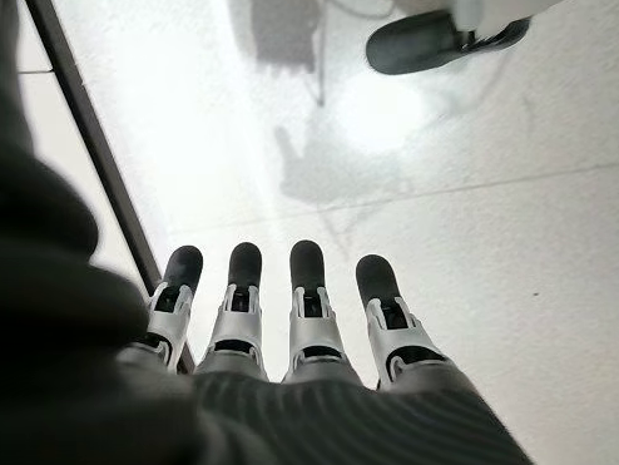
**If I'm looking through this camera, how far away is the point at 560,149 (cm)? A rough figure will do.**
58 cm

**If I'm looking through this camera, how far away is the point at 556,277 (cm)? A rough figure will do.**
65 cm

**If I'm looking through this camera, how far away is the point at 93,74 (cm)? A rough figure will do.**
55 cm

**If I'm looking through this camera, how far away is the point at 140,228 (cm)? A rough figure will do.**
63 cm

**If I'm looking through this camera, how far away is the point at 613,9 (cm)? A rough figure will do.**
51 cm

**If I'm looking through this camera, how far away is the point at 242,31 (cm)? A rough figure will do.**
53 cm

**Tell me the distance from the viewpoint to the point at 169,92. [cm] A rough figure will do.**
56 cm

